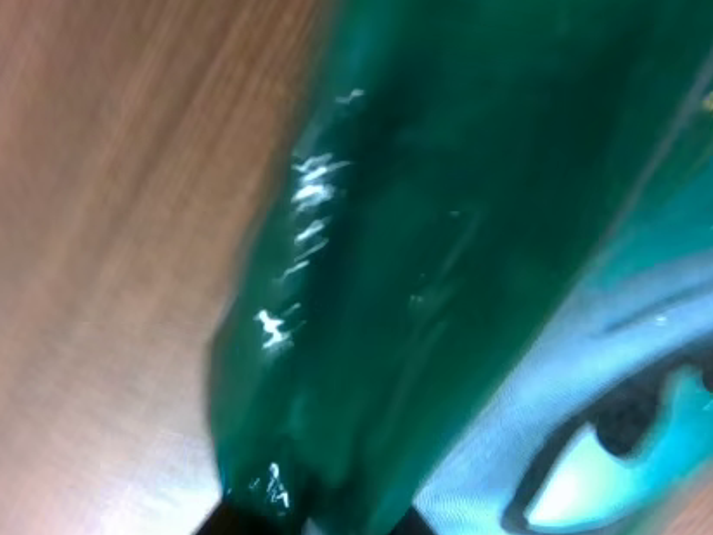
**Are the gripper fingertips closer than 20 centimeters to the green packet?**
yes

